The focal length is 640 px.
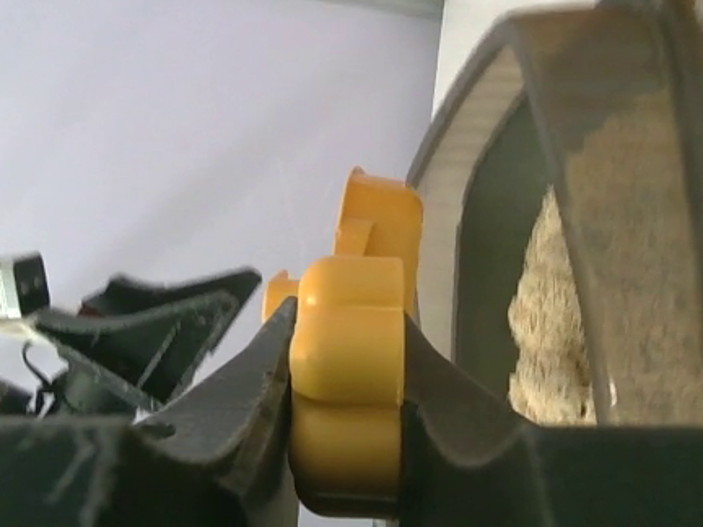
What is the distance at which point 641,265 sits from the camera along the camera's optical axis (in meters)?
0.206

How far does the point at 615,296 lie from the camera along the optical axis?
0.671 ft

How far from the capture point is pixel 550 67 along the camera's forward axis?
0.235 metres

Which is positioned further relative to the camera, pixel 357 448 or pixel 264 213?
pixel 264 213

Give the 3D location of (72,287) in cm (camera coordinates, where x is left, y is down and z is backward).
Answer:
(38.2, 3.2, -86.5)

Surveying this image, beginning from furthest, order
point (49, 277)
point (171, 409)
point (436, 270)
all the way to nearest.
1. point (49, 277)
2. point (436, 270)
3. point (171, 409)

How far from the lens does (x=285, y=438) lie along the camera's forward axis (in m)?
0.100

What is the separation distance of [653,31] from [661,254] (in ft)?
0.308

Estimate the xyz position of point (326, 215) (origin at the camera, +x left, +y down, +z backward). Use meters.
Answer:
(0.036, -0.070, -0.917)

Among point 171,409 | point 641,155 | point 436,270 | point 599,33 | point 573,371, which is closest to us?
point 171,409

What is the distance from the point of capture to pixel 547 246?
1.337 ft

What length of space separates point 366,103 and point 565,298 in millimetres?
627

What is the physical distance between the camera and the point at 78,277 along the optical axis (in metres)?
0.866

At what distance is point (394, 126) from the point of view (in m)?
0.935

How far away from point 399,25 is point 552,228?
62.9cm

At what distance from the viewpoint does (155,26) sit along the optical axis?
2.905ft

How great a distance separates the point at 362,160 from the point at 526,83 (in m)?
0.693

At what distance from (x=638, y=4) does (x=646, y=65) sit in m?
0.037

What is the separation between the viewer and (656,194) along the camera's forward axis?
0.697 feet

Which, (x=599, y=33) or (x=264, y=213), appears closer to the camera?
(x=599, y=33)

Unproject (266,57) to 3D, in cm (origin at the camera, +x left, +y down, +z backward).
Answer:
(12.5, -30.1, -91.0)

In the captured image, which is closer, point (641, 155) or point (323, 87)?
point (641, 155)

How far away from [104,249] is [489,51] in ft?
2.350
